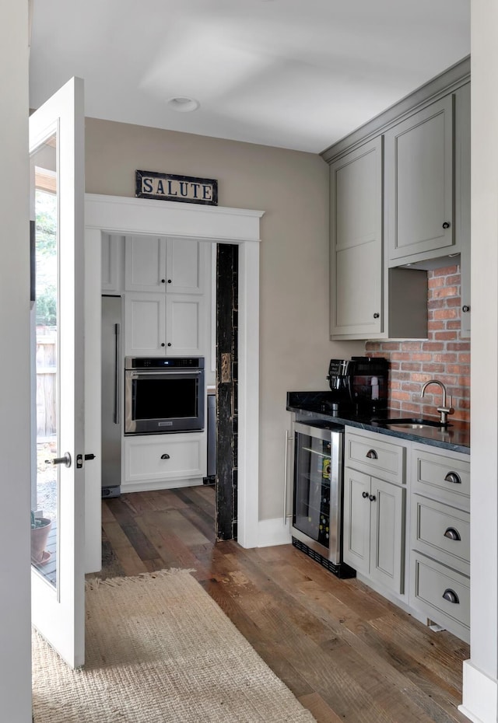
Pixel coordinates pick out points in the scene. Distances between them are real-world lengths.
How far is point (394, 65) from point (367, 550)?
2.36 m

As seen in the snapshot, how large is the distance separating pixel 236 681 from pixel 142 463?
2.93m

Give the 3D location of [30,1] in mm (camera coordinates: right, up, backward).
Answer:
(-725, 1198, -1866)

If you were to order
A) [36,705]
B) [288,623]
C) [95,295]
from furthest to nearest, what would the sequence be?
[95,295] → [288,623] → [36,705]

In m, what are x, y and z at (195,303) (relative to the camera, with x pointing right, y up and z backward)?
(-0.48, 0.52, -5.04)

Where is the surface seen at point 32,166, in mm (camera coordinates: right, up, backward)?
(-945, 850, -2449)

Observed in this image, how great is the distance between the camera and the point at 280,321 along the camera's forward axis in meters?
3.68

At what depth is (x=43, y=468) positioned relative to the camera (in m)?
2.35

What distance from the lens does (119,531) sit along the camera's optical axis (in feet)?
12.8

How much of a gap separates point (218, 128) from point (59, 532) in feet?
7.90

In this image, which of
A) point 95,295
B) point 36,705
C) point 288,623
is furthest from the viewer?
point 95,295

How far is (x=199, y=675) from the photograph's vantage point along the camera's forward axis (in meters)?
2.17

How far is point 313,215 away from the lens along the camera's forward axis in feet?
12.3

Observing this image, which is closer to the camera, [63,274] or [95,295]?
[63,274]

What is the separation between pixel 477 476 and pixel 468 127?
5.37 feet

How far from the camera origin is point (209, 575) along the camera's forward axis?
10.3ft

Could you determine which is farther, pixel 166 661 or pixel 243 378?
pixel 243 378

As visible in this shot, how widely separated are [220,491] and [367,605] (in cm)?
123

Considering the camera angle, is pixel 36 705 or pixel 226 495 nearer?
pixel 36 705

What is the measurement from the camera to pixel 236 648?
7.72 feet

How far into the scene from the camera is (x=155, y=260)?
488 centimetres

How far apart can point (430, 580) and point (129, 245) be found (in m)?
3.53

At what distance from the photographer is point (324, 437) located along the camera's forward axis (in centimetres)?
326
